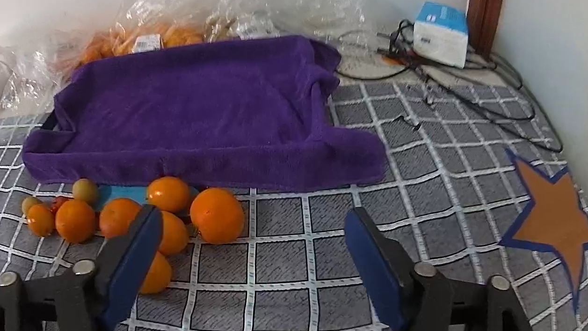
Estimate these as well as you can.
Q1. The purple towel located at 232,114 or the large orange located at 217,213, farther from camera?
A1. the purple towel

Q2. How far off is the large orange located at 217,213 from the purple towel located at 232,114?
A2. 5.4 inches

Q3. Is the breadth of the large orange located at 217,213 smaller than 0.6 inches?
A3. no

